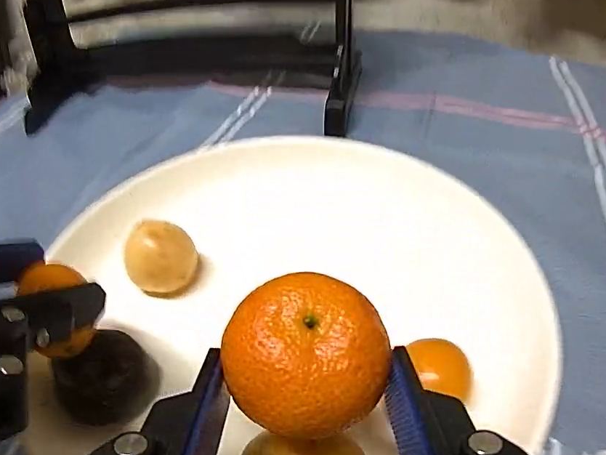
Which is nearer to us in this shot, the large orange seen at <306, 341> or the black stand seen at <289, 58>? the large orange
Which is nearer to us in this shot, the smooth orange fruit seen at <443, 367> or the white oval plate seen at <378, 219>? the smooth orange fruit
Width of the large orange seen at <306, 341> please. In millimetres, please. 42 mm
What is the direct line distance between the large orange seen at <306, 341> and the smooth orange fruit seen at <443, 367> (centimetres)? 7.9 cm
